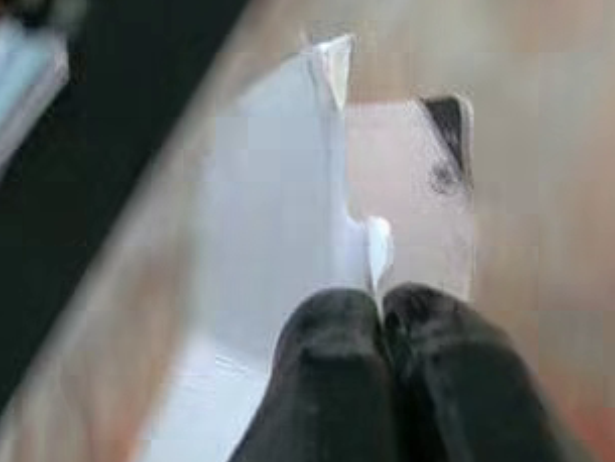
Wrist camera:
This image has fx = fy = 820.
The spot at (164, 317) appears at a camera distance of 21 centimetres.
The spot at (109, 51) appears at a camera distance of 89 centimetres.
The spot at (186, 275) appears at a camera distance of 21 centimetres.
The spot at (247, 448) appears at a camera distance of 7 centimetres.
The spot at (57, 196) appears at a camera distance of 90 centimetres.
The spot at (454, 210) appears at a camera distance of 14 centimetres.
